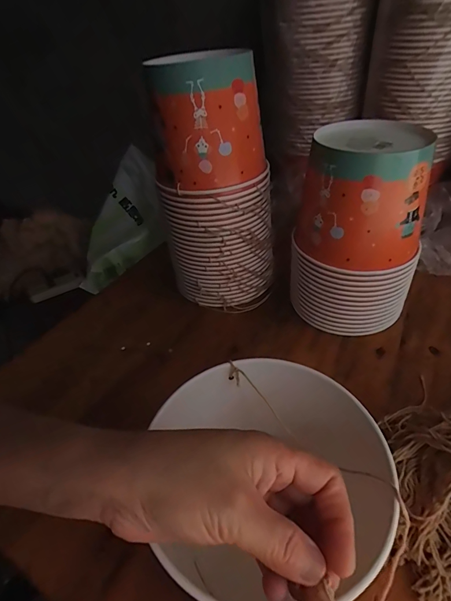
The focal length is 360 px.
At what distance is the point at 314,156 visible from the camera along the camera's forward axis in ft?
1.304

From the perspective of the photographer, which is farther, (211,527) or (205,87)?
(205,87)

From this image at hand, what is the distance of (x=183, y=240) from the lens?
0.505 m

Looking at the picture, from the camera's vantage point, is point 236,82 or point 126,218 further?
point 126,218

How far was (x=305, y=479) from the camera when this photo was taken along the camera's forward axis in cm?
18.6

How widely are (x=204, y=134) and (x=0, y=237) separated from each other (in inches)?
34.88

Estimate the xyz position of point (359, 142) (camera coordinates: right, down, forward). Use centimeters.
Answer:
(14.9, -17.6, 39.5)

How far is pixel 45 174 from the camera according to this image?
1146mm

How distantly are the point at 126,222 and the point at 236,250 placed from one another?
55.0cm

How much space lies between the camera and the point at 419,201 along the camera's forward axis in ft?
1.252

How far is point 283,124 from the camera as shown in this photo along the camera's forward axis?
61.2cm

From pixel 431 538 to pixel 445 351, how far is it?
24.2cm

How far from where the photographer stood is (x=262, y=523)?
162mm

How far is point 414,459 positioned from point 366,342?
186mm

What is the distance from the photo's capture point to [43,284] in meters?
1.018

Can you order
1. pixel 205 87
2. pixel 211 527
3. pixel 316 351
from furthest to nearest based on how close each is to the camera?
pixel 316 351
pixel 205 87
pixel 211 527

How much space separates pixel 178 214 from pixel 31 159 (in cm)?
81.5

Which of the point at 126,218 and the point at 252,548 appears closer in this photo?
the point at 252,548

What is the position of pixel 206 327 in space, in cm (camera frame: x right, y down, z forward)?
(-2.9, 4.0, 52.8)

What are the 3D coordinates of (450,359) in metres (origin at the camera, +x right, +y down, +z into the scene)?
(0.278, 0.073, 0.439)

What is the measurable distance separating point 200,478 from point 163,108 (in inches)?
14.75

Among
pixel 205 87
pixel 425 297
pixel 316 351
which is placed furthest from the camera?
pixel 425 297

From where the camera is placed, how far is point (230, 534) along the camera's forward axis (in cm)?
15.7
